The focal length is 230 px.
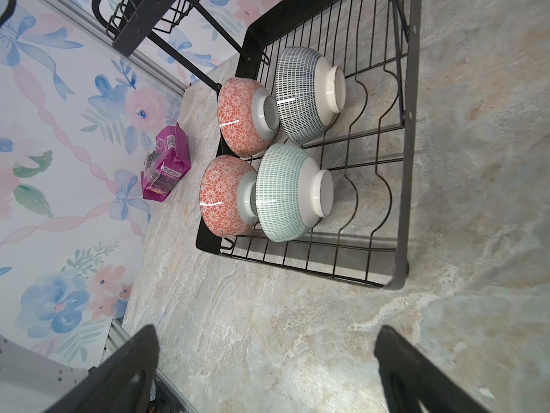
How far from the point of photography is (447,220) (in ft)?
0.769

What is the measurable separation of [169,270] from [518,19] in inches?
26.07

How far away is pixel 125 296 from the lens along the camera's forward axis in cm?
68.6

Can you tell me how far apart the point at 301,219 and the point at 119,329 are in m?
0.652

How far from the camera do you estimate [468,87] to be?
255 mm

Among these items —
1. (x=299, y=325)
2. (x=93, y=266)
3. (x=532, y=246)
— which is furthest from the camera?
(x=93, y=266)

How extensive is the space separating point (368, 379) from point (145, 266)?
0.588 metres

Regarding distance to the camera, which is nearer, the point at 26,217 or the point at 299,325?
the point at 299,325

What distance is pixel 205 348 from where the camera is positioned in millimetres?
396

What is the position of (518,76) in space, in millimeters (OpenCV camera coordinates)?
(237, -118, 231)

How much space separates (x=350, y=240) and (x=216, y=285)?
0.260 m

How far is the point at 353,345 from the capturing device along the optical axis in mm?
255

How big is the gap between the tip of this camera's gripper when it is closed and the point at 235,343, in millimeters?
309

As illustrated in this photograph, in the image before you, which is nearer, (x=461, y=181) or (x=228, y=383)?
(x=461, y=181)

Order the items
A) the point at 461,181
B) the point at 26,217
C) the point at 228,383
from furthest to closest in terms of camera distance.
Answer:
the point at 26,217
the point at 228,383
the point at 461,181

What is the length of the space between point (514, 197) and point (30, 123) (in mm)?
875

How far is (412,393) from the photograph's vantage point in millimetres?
81

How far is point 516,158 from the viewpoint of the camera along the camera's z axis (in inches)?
8.49

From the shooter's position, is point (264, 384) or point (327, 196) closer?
point (327, 196)

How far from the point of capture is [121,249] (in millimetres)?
679

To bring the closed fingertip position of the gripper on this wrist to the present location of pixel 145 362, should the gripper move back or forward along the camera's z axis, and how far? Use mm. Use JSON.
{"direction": "back", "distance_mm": 18}

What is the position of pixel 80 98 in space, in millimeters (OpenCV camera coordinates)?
(-525, -270, 608)

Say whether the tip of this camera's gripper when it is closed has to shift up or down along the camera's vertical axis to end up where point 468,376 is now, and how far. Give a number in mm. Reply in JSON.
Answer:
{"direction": "down", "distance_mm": 81}

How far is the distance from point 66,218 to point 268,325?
60.0 cm

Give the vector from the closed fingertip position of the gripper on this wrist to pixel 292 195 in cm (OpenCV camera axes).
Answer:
(1.9, -6.1, 14.7)

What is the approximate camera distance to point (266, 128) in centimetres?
35.8

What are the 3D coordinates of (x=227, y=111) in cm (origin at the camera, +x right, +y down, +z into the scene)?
(-7.1, -13.0, 33.9)
